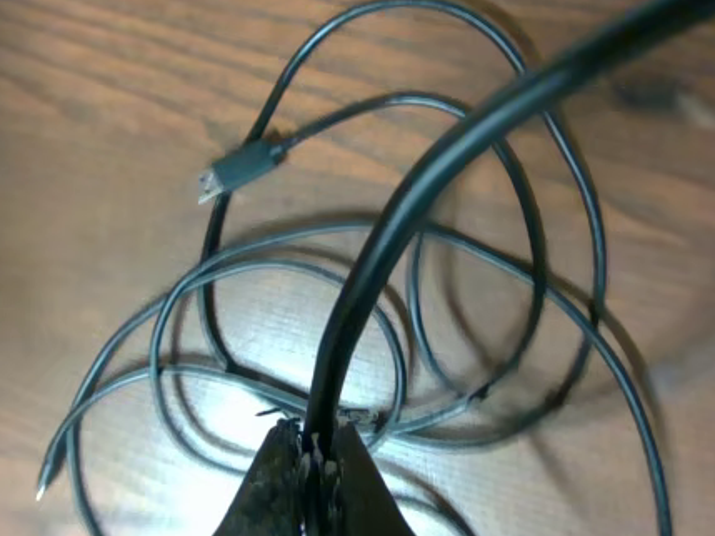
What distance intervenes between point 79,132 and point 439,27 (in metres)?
0.18

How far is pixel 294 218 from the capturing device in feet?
0.82

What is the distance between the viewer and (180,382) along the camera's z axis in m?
0.26

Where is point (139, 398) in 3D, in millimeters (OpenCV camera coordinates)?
(-111, 67, 265)

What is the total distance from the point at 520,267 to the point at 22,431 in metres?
0.27

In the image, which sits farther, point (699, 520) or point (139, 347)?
point (139, 347)

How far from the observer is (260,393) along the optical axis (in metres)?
0.25

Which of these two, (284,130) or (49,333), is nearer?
(284,130)

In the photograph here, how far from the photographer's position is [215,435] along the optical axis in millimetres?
259

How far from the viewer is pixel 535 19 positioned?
0.23 m

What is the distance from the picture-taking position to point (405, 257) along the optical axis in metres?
0.24

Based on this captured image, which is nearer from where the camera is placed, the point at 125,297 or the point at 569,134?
the point at 569,134

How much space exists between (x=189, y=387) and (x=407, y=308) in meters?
0.11

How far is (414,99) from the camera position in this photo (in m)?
0.24

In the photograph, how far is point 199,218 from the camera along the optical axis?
0.26 meters

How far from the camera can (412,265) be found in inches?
9.51

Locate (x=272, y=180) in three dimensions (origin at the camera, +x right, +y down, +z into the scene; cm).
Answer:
(-4.0, -4.1, 25.0)

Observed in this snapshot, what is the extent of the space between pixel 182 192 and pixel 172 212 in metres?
0.01

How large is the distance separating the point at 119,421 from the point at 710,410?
0.27 metres

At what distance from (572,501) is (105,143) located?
0.27 m

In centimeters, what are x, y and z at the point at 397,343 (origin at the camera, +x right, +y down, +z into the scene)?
(1.7, 3.3, 24.1)
